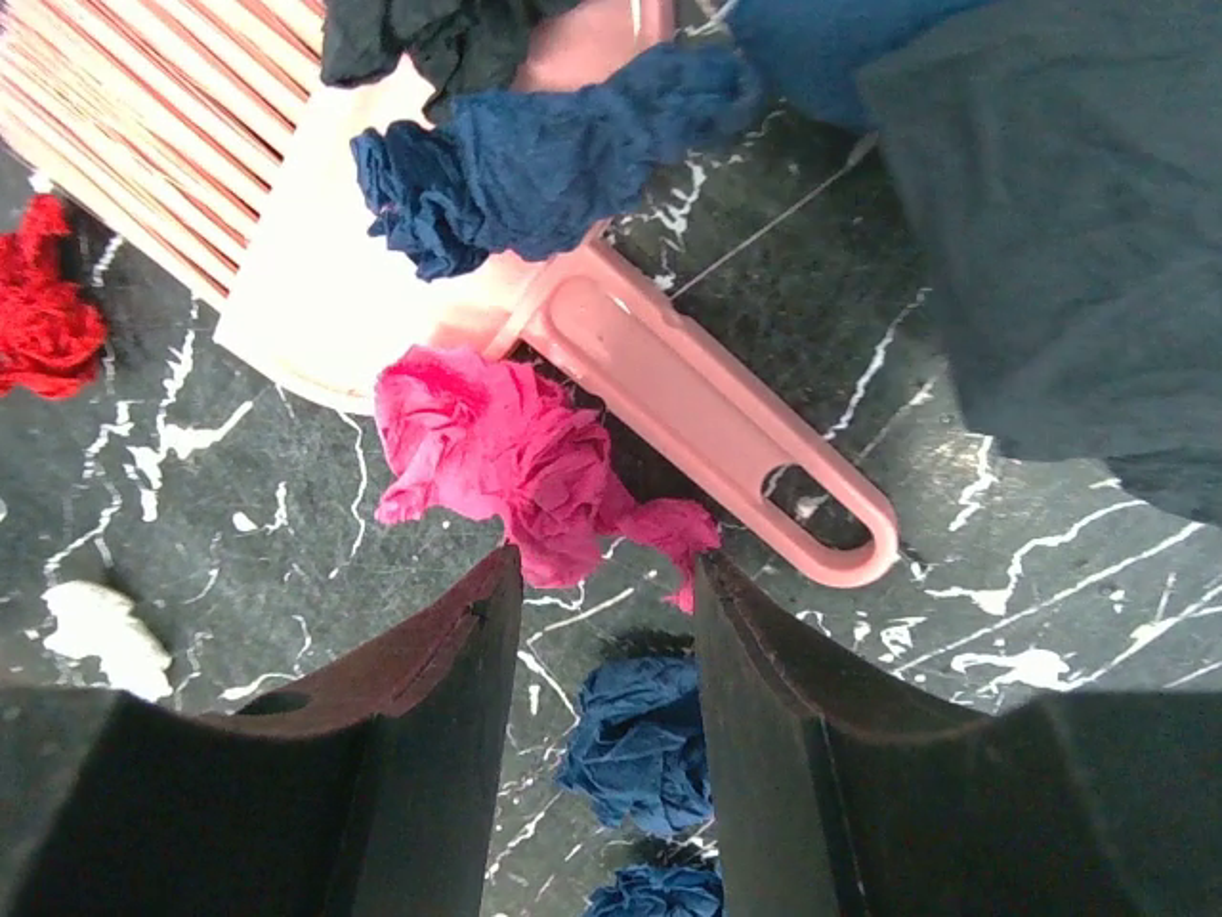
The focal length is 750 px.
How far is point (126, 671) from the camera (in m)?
0.232
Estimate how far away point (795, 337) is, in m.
0.131
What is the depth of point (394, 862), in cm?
6.2
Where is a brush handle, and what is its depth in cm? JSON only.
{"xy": [707, 430], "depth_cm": 14.0}
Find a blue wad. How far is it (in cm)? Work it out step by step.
Location: (640, 734)
Opposite edges: (621, 657), (638, 830)
Apparent size = √((638 - 621)² + (830 - 657)²) = 174 px
Physical size ≈ 4.3 cm
Depth = focal length × physical size / apparent size = 750 × 4.3 / 174 = 18.5 cm
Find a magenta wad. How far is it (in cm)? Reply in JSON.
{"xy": [506, 461], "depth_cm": 14.2}
